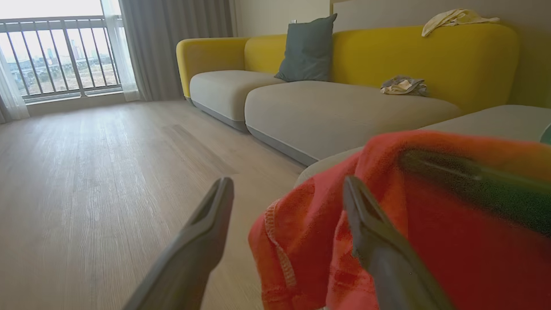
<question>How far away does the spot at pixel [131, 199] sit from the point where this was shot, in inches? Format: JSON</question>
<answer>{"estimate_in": 47.8}</answer>
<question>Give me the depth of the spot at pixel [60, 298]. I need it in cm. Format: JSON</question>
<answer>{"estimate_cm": 76.5}</answer>
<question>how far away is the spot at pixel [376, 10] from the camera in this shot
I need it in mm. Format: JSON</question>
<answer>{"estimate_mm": 1735}</answer>
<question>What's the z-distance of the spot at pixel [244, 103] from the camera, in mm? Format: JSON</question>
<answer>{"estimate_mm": 1815}</answer>
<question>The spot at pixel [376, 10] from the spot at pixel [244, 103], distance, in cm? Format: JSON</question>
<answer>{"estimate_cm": 103.7}</answer>
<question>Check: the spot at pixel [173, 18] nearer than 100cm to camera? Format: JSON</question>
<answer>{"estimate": false}</answer>
